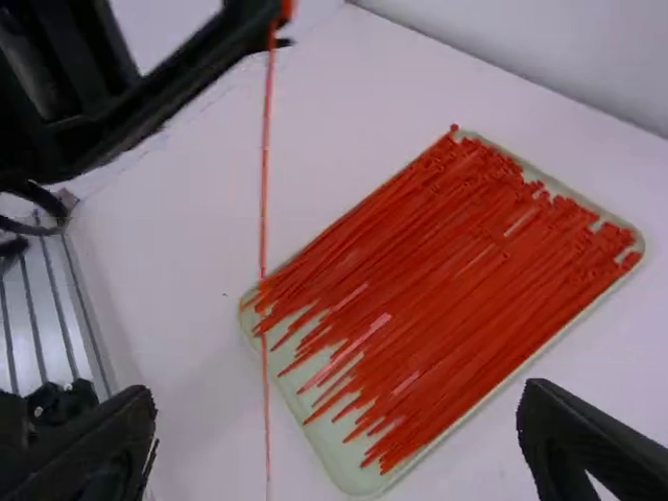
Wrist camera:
Input: Is it the spot at (19, 67) or the spot at (165, 30) that's closer to the camera?
Output: the spot at (19, 67)
Input: What's farther from the viewpoint: the spot at (429, 305) or the spot at (528, 130)?
Output: the spot at (528, 130)
Input: Camera distance of the spot at (376, 170)? Round it.
Output: 0.54 meters
Input: depth of the spot at (171, 424)
Round it.
Output: 0.45 meters
Input: From the spot at (528, 130), how far is the spot at (165, 30)? Round it.
Output: 0.56 meters
Input: the depth at the spot at (510, 328)? Round it.
Output: 0.38 meters
